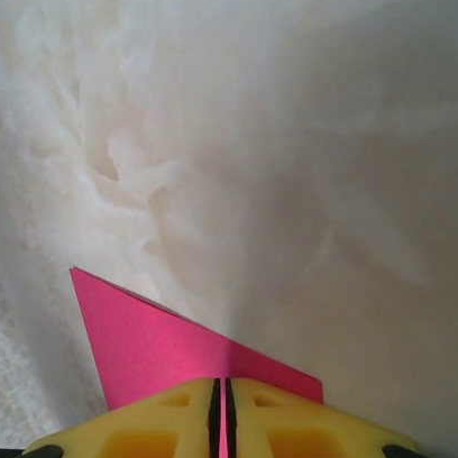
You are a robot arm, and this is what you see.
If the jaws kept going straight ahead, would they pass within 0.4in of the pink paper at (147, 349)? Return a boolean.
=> false
